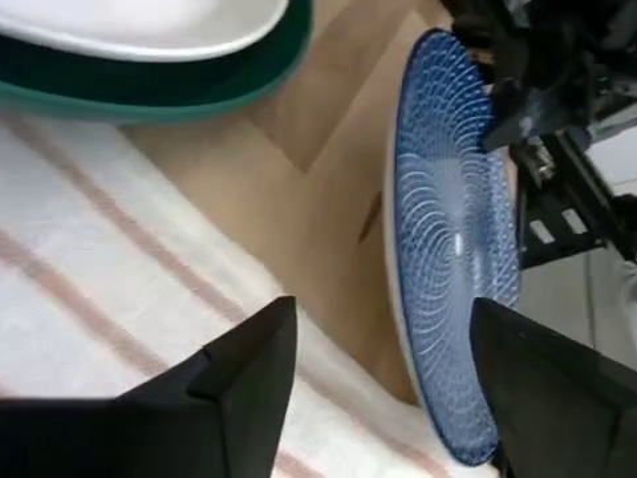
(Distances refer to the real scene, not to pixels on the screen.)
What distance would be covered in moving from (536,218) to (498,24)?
35.2 centimetres

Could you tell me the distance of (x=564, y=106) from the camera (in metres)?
0.295

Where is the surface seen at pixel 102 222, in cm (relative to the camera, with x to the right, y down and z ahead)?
(-7.2, -0.5, 14.5)

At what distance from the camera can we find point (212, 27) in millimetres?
176

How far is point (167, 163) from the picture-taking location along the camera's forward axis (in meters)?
0.171

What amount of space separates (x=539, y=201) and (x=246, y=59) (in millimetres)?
513

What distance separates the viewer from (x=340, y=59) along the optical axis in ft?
0.964

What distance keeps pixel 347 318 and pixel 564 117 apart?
0.736ft

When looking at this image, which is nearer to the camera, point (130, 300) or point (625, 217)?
point (130, 300)

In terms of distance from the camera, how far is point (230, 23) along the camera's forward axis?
17.9 cm

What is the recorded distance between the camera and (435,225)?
0.791ft

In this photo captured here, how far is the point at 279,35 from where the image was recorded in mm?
196

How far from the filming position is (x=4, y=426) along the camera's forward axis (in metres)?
0.037

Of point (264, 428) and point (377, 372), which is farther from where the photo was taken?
point (377, 372)

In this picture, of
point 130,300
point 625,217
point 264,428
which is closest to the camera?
point 264,428

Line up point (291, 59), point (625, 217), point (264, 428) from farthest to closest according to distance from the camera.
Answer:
point (625, 217), point (291, 59), point (264, 428)

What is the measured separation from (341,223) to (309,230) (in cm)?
2.5

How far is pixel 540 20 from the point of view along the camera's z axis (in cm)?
29.1

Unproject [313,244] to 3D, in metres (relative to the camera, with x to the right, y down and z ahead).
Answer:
(-0.002, 0.003, 0.210)

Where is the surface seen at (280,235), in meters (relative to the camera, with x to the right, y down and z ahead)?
(-0.017, -0.001, 0.198)

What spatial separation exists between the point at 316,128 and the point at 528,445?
203 millimetres

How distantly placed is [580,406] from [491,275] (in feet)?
0.760

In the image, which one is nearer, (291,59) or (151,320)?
(151,320)
